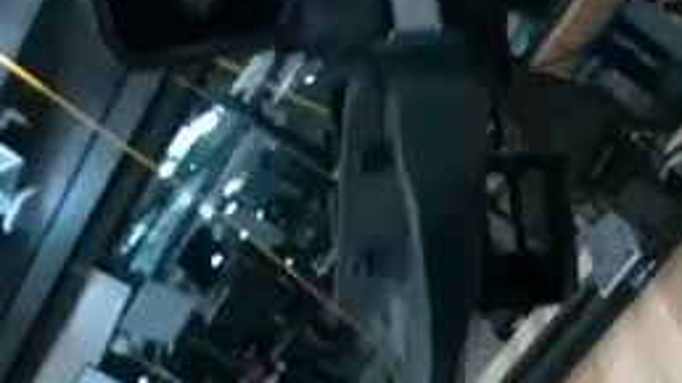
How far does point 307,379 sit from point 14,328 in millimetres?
1702

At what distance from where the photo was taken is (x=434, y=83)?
0.179m

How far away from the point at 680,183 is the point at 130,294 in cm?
438.6

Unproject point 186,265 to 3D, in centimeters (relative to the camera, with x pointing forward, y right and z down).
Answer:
(471.8, -83.9, 41.3)

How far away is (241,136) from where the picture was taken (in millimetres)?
4615

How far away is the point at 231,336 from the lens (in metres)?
4.694

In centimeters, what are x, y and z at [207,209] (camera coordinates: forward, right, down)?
(467.2, -71.1, 11.0)

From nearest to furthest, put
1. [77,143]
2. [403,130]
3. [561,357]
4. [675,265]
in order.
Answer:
[403,130] < [675,265] < [561,357] < [77,143]

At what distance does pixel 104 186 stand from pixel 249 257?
2.893 ft

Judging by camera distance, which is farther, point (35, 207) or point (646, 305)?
point (35, 207)

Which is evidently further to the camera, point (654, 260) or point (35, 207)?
point (35, 207)

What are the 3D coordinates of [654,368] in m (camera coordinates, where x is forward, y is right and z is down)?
(0.588, 0.223, 0.126)

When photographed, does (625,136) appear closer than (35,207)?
Yes

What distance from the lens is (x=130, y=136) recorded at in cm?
469.9

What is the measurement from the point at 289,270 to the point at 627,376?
4042 millimetres

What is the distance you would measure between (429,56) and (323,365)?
15.013 feet

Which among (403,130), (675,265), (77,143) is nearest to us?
(403,130)

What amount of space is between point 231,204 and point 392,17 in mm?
4507

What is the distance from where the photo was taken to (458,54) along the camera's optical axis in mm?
181

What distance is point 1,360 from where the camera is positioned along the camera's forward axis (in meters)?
4.918

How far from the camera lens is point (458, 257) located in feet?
0.569

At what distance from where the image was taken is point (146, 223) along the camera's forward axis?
4.743 meters

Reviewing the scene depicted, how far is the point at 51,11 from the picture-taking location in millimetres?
4667
